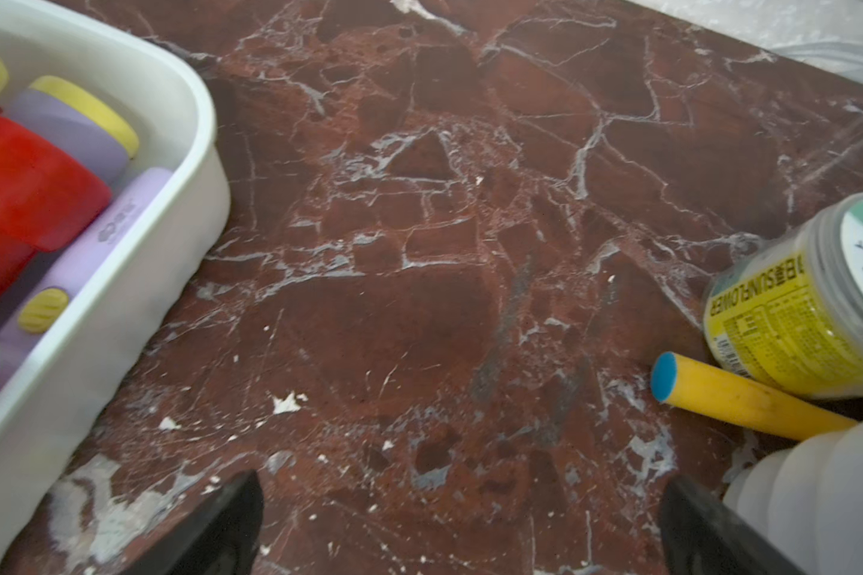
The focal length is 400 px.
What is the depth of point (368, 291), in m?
0.224
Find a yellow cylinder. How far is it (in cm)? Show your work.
Position in the image: (695, 386)
Edge pixels: (744, 426), (758, 382)
Size in the image = √((758 - 744)² + (426 - 382)²) = 46 px
Physical size ≈ 2.2 cm
Distance from the camera = focal length × physical size / size in the image = 400 × 2.2 / 46 = 19.1 cm
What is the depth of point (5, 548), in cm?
15.2
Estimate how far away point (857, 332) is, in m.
0.173
